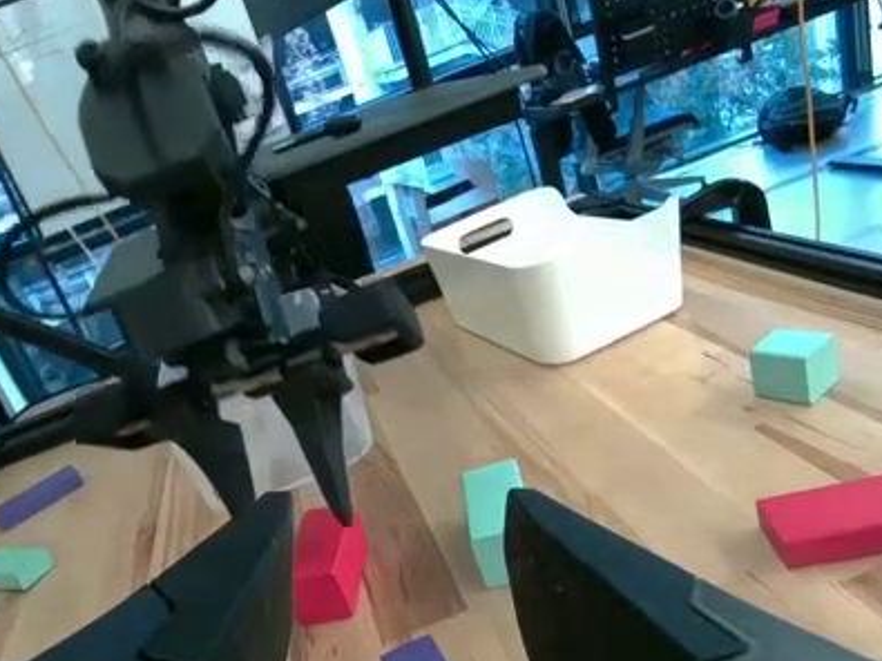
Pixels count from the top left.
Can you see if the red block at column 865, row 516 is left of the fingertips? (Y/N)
N
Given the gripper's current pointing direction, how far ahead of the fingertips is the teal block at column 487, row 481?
9.3 inches
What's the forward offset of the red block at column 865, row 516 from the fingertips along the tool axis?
6.2 inches
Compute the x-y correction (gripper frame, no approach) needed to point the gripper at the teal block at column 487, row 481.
2.5 inches to the right / 4.5 inches down
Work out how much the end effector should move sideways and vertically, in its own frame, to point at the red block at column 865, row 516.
7.9 inches to the right / 3.6 inches down
